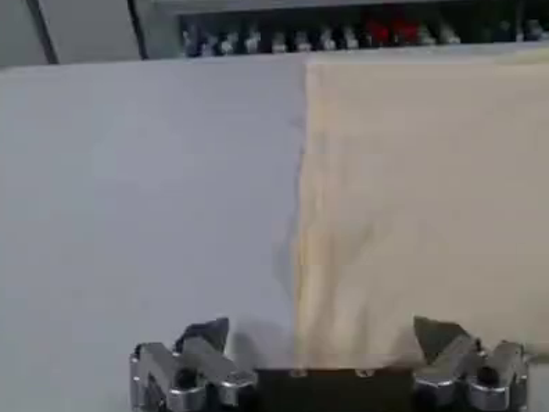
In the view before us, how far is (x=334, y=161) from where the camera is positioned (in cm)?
36.7

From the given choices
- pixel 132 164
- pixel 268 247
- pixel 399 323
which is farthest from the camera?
pixel 132 164

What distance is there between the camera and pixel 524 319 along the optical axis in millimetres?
225

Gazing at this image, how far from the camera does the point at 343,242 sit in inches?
11.24

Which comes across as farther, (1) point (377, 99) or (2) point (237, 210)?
(1) point (377, 99)

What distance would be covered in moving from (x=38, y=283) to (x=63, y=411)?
0.311ft

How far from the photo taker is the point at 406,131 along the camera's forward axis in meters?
0.402

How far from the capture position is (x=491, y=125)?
401mm

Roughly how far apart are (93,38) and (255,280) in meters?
2.008

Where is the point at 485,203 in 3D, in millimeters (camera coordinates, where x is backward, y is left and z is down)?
(-307, -145, -2)

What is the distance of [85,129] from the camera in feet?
1.475

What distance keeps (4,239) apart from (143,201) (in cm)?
9.3

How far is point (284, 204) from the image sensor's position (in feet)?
1.060

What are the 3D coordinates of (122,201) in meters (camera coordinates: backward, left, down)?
(-0.341, 0.111, -0.003)

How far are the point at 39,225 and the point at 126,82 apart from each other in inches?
10.96

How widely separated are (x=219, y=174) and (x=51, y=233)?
12.6cm

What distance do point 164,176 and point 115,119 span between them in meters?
0.134

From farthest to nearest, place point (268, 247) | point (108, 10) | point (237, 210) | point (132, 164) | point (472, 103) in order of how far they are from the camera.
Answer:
point (108, 10), point (472, 103), point (132, 164), point (237, 210), point (268, 247)

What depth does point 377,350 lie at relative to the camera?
0.714ft

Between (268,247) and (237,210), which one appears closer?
(268,247)

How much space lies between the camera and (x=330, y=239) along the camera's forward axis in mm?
289

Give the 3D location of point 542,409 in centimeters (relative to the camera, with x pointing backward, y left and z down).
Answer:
(-18.7, -11.4, 8.7)
